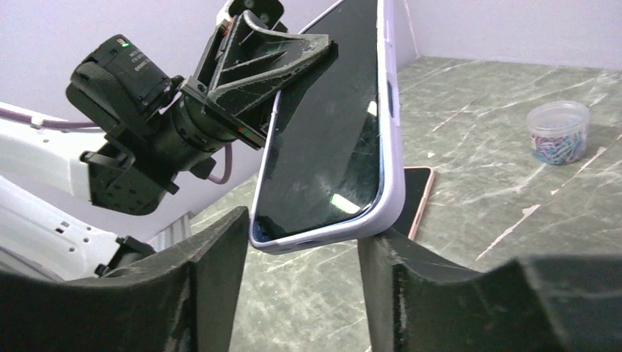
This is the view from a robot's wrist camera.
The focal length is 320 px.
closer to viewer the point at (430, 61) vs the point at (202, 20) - the point at (202, 20)
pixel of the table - (477, 95)
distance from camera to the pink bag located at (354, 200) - not found
